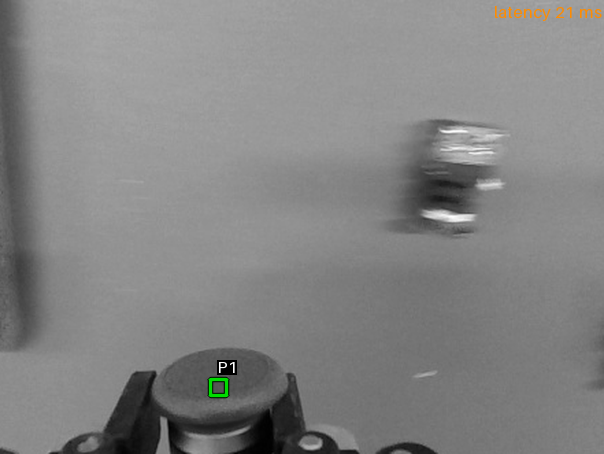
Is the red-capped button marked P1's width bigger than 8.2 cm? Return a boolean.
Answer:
False
